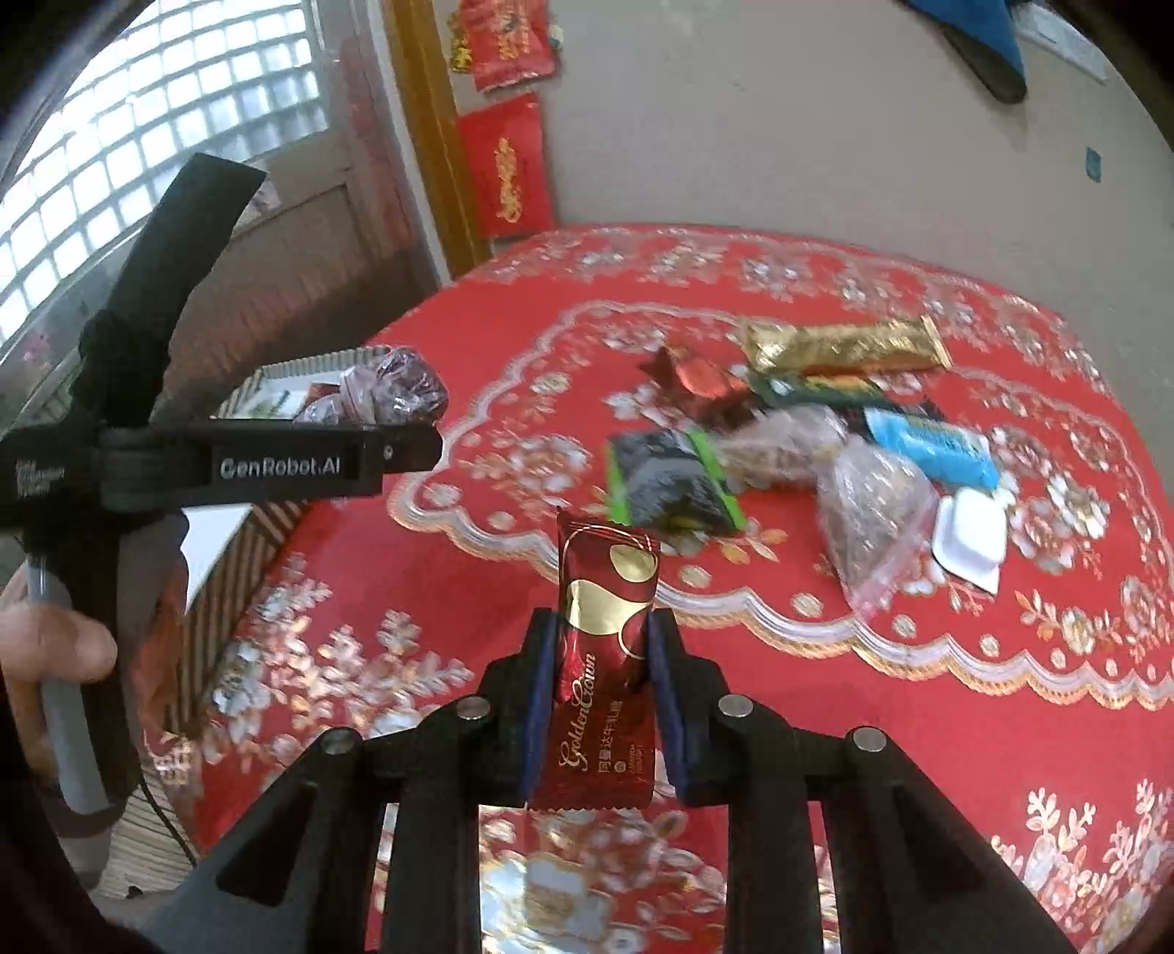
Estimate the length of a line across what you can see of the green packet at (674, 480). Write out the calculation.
Real size ~ 5.7 cm
Endpoints: (608, 478), (725, 483)
Apparent size = sqrt((725 - 608)**2 + (483 - 478)**2) = 117 px
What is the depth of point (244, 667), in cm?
18.5
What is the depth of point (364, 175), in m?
0.508
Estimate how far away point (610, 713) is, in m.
0.100
